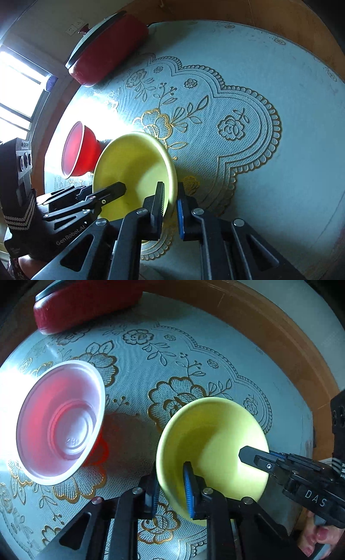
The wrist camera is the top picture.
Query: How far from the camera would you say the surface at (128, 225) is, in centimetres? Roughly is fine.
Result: I'd say 6 centimetres.
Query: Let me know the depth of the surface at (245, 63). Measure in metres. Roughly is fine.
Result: Its depth is about 0.14 metres.
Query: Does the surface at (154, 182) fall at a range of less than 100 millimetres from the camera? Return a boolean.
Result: False
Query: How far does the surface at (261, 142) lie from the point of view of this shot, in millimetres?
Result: 114 millimetres.
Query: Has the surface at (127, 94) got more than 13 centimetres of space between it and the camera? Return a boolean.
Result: True
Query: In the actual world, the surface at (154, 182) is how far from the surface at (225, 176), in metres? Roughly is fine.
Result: I get 0.08 metres.
